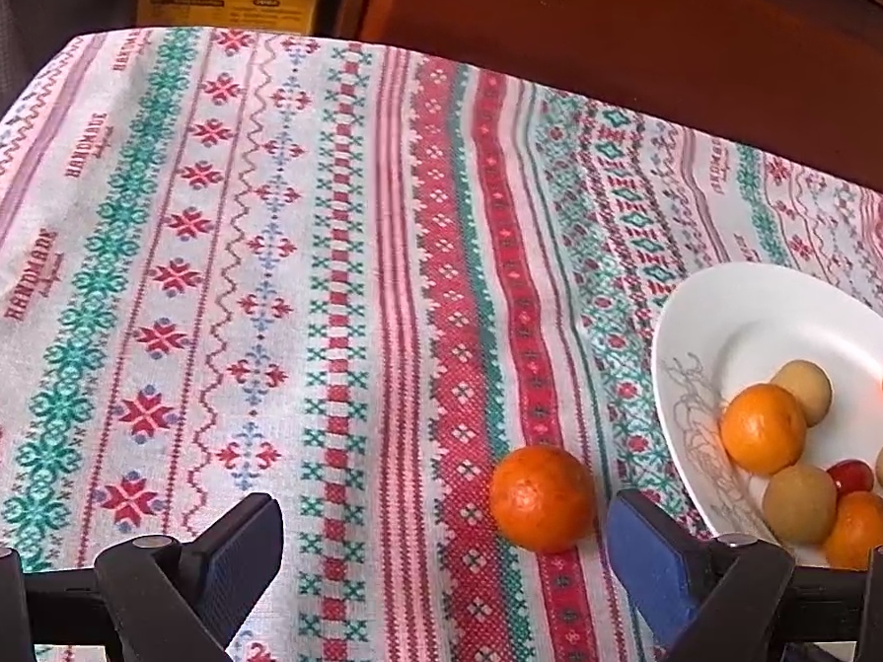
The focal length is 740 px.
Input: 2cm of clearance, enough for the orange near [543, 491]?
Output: no
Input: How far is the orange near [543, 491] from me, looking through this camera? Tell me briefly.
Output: Looks like 19.8cm.
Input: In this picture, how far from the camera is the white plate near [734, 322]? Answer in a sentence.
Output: The camera is 30.2cm from the white plate near [734, 322].
